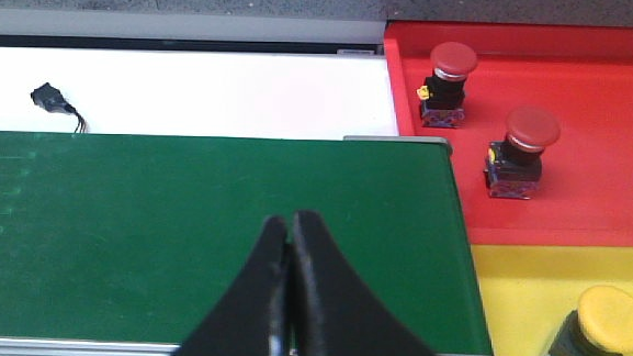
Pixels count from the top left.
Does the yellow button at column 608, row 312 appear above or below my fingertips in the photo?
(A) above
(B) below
(B) below
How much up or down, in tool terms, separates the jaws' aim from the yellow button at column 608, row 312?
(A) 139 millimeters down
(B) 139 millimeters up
(A) 139 millimeters down
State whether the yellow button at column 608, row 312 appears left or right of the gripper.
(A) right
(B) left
(A) right
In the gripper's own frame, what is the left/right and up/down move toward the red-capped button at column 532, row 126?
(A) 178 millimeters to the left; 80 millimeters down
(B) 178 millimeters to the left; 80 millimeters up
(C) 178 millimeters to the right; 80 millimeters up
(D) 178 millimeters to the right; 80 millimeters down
(D) 178 millimeters to the right; 80 millimeters down
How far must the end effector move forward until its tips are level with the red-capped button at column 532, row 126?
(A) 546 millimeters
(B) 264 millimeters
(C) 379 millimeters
(B) 264 millimeters
